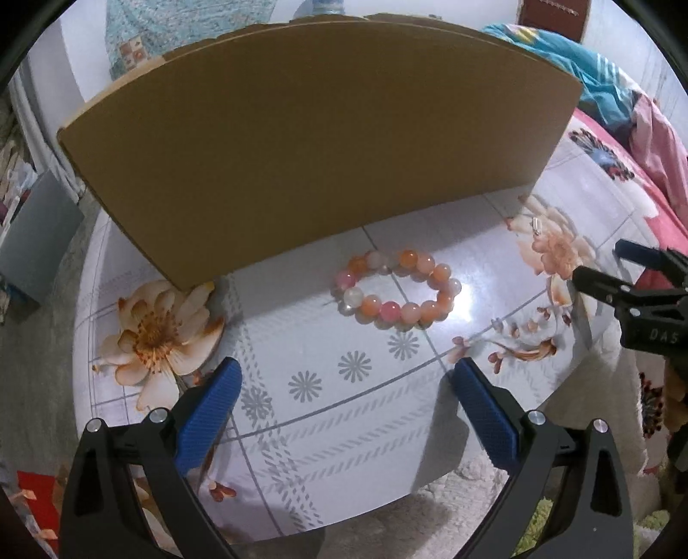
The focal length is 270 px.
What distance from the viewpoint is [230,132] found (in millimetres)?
70

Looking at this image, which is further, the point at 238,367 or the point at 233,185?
the point at 238,367

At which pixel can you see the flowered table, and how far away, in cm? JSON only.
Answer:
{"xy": [344, 409], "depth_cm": 10.6}

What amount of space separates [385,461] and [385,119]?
5.52 inches

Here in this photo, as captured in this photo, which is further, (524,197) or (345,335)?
(524,197)

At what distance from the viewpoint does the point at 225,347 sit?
118mm

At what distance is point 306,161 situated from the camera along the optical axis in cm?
9.5

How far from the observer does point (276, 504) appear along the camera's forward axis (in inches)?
3.29

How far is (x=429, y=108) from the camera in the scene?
0.09 meters

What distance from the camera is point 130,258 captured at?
0.470 ft

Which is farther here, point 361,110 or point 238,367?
point 238,367

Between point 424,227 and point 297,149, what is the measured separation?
0.09 metres

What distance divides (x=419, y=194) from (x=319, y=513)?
0.17 meters

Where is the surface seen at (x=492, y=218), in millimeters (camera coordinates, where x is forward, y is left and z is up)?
(157, -102, 49)

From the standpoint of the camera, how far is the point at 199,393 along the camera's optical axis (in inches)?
3.16

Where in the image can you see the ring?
(536,225)

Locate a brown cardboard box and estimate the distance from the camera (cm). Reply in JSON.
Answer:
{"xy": [310, 142], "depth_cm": 8.7}

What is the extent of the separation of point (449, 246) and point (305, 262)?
83mm

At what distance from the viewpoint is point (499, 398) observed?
7.6 centimetres

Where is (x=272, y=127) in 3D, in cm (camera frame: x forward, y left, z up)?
(7.5, 2.4, 5.5)
